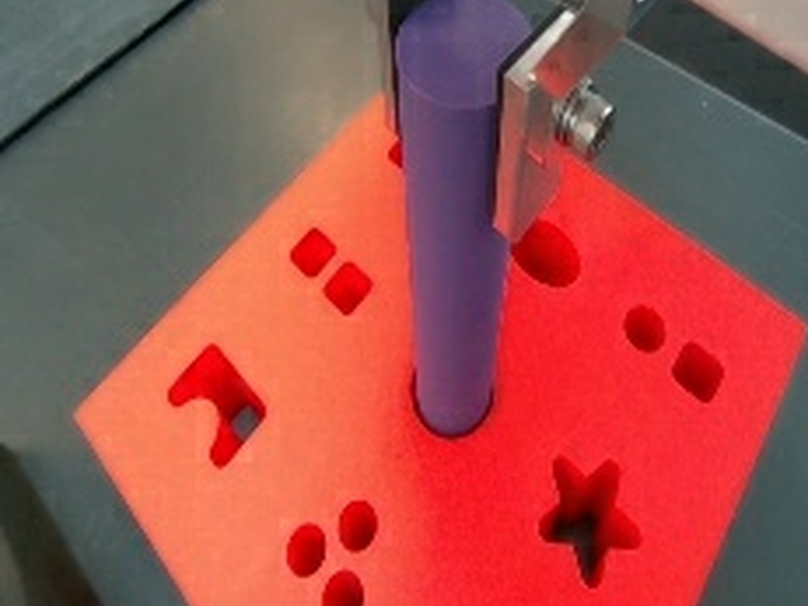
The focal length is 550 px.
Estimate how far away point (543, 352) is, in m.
0.24
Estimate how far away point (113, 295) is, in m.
0.32
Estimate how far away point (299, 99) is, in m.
0.39
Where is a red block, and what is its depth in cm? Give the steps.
Pixel: (267, 436)
Edges: (156, 329), (711, 562)
Apparent size = sqrt((711 - 156)**2 + (562 - 329)**2) = 602 px
True size ~ 24.6 cm
Distance from the camera = focal length * true size / apparent size = 550 * 24.6 / 602 = 22.5 cm
